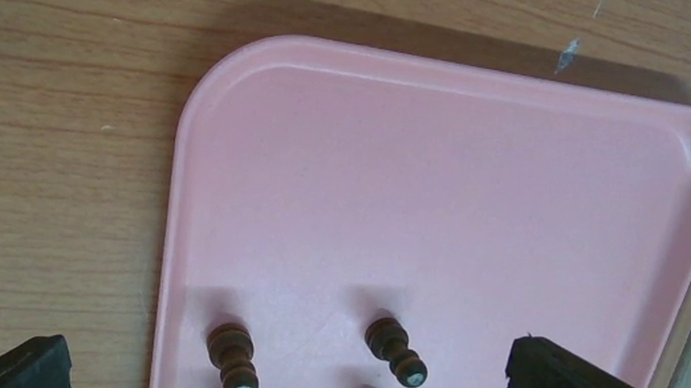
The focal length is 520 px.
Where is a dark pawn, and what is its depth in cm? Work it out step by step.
Location: (386, 338)
Edges: (376, 322), (418, 385)
Size in pixels = √((418 − 376)² + (385 − 322)²) = 76 px
True size ≈ 2.7 cm
Distance = focal length × true size / size in pixels = 520 × 2.7 / 76 = 18.5 cm
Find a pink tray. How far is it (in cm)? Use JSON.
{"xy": [492, 207], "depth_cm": 19.7}
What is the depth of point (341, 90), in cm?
16.7
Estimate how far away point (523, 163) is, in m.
0.19
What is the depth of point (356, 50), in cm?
15.3
